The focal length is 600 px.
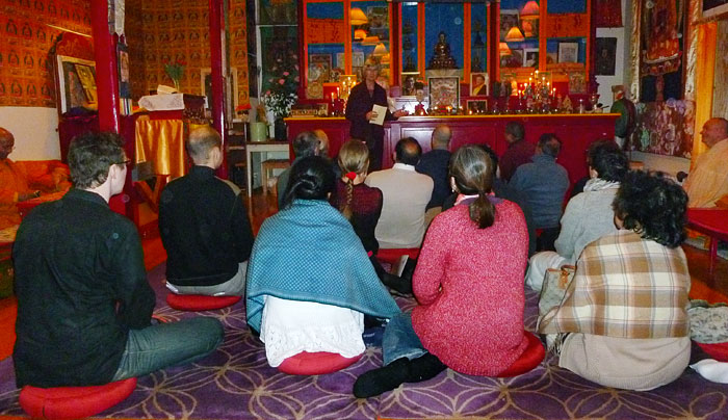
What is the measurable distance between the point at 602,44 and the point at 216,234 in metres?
8.66

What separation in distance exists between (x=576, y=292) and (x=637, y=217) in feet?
1.34

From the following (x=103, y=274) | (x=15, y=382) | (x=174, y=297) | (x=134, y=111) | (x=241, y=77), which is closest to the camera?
(x=103, y=274)

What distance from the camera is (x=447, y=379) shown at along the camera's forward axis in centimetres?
282

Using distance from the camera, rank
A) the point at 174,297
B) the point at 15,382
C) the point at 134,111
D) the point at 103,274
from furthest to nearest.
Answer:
1. the point at 134,111
2. the point at 174,297
3. the point at 15,382
4. the point at 103,274

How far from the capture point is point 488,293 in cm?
247

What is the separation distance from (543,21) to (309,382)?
349 inches

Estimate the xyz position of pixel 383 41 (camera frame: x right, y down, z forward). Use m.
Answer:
(0.33, -2.91, 10.40)

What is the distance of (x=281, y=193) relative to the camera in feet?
13.2

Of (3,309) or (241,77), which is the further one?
(241,77)

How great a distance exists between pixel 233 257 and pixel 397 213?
124 centimetres

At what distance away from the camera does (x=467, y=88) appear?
10.4m

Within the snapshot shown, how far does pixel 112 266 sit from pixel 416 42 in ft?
29.0

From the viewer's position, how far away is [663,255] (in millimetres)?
2449

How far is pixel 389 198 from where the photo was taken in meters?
4.26

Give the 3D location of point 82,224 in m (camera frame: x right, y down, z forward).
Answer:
(-1.07, 0.05, 2.30)

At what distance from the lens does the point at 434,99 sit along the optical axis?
1053 cm

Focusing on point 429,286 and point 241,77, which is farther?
point 241,77

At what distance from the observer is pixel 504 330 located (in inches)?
100.0

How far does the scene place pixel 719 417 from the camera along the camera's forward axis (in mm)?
2467

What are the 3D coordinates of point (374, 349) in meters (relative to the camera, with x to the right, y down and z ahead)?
(0.06, 0.74, 3.19)

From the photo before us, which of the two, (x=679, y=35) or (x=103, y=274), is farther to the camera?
(x=679, y=35)

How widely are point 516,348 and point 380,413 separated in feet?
2.23
